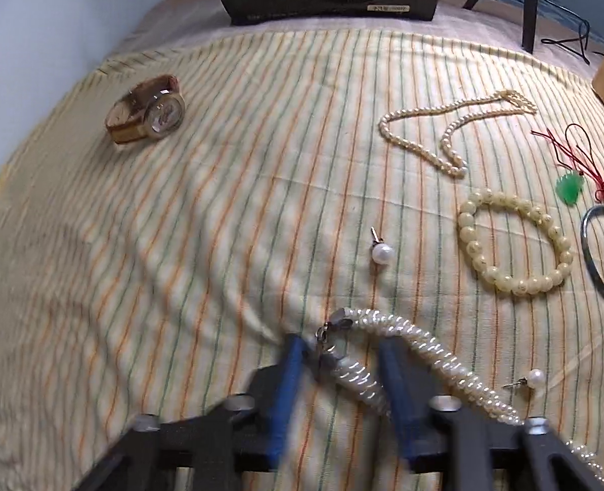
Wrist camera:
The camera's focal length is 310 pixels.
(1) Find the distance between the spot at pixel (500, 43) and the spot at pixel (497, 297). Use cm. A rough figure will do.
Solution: About 30 cm apart.
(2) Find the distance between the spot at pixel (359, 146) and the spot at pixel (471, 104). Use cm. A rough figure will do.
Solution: About 9 cm apart.
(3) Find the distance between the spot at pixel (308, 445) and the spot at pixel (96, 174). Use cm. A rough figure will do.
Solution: About 21 cm apart.
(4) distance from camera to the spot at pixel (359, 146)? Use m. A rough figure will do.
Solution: Around 0.16 m.
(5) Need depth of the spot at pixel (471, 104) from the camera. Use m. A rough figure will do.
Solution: Depth: 0.18 m.
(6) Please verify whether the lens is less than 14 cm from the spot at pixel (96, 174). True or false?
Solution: False.
